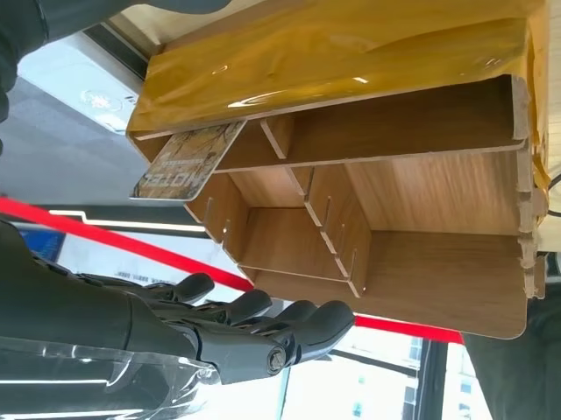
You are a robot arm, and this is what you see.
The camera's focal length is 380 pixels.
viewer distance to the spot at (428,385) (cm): 312.8
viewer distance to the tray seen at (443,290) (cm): 24.2
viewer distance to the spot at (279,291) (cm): 30.3
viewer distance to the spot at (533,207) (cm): 16.4
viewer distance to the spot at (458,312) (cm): 23.3
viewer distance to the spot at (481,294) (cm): 23.0
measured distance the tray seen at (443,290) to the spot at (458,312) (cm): 1.6
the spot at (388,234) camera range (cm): 27.5
